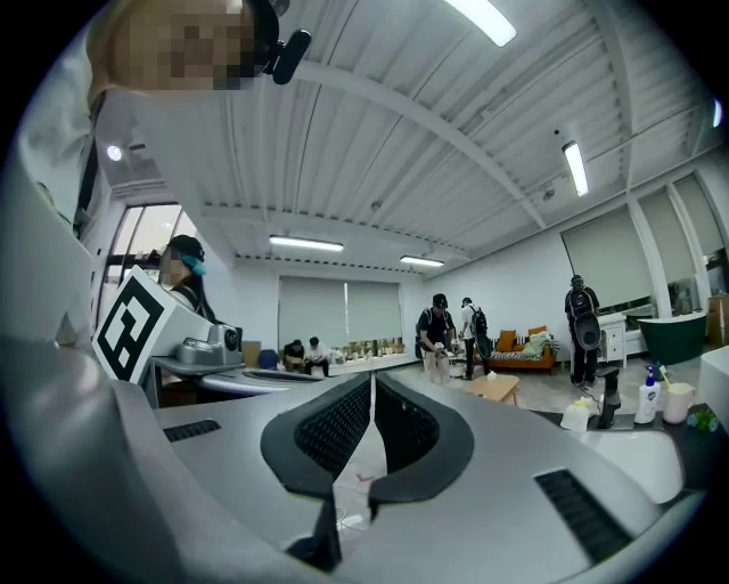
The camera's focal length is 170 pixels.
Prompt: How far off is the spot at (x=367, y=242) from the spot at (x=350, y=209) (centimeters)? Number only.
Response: 109

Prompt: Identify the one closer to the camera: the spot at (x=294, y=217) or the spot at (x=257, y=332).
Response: spot at (x=294, y=217)

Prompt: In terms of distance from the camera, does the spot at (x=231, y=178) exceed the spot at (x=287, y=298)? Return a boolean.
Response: False

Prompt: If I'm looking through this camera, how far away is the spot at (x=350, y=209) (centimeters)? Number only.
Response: 242

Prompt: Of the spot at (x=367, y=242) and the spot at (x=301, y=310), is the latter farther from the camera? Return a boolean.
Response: True

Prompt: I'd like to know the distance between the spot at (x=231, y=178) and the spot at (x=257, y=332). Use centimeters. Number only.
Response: 320

